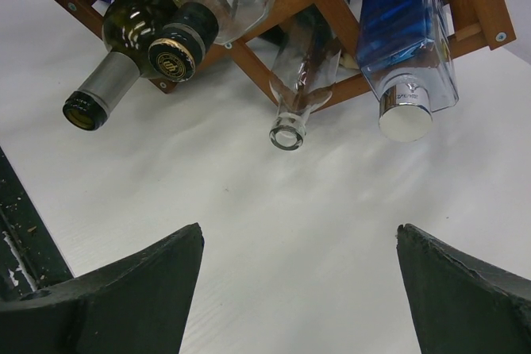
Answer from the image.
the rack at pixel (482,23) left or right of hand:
Right
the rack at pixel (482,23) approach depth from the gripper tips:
0.199 m
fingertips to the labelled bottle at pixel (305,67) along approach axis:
0.221 m
